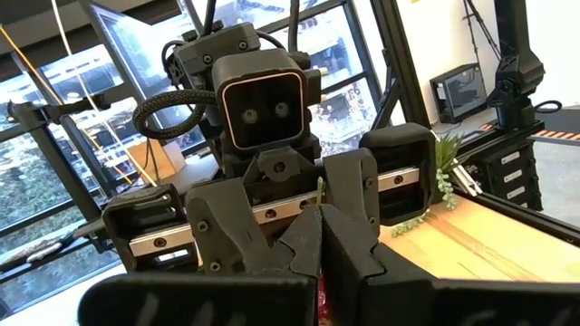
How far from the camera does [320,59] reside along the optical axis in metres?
3.139

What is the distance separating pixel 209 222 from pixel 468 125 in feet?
9.265

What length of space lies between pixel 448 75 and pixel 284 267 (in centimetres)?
289.3

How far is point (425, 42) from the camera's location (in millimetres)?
2437

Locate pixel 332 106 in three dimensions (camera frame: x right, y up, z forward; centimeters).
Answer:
(43.7, 65.8, 324.3)

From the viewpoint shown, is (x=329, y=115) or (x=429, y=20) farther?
(x=329, y=115)

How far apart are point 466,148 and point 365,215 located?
0.603 m

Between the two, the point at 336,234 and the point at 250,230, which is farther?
the point at 250,230

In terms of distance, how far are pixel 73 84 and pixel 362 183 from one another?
9.890ft

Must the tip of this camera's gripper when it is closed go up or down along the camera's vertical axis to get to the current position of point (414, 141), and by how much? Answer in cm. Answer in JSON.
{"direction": "up", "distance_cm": 3.3}

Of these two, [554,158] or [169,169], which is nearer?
[169,169]

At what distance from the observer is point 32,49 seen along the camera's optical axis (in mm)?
2318

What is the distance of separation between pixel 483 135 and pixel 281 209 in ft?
2.137

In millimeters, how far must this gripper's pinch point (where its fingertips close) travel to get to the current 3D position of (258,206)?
65

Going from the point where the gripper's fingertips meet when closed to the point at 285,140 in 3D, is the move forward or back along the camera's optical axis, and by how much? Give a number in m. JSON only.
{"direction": "forward", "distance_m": 0.067}

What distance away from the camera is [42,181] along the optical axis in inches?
103.36

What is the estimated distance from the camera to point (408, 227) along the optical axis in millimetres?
515

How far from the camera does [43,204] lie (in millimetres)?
2653

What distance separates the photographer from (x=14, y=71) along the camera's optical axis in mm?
2561

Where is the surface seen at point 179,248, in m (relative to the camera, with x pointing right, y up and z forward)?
(-0.064, -0.047, 0.167)

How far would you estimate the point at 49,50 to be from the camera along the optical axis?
7.666ft

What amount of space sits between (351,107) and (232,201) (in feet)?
10.740

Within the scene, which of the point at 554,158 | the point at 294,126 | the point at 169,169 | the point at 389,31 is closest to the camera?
the point at 294,126

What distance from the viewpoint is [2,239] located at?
8.602ft

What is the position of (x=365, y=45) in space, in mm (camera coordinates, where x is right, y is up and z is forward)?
(772, 1271, 3085)

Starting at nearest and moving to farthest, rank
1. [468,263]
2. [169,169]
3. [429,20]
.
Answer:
[468,263], [169,169], [429,20]

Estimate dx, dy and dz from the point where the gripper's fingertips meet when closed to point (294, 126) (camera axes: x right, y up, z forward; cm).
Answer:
(-0.9, 4.2, 6.3)
